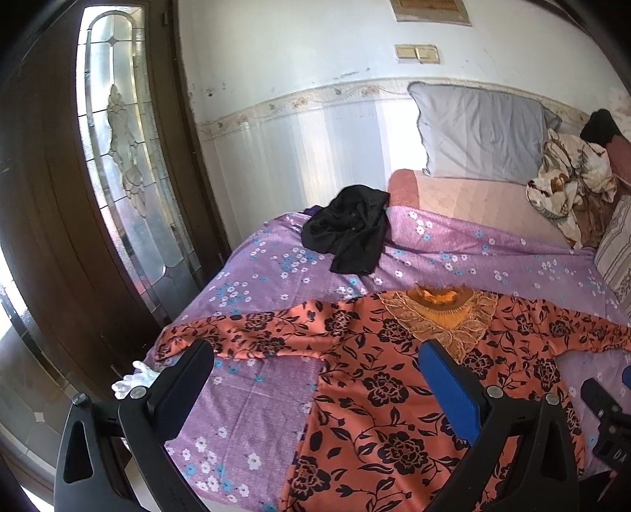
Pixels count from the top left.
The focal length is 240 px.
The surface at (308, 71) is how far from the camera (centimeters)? 73.8 centimeters.
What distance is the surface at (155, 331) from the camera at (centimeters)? It's about 78.7 centimeters away.
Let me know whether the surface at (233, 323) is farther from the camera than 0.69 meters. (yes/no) no
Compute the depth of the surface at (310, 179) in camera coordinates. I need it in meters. 1.015 meters from the camera.
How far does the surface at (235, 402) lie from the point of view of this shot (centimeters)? It's roughly 35.1 centimeters from the lens.
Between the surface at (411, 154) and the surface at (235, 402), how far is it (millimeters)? Around 965 millimeters, point to point.
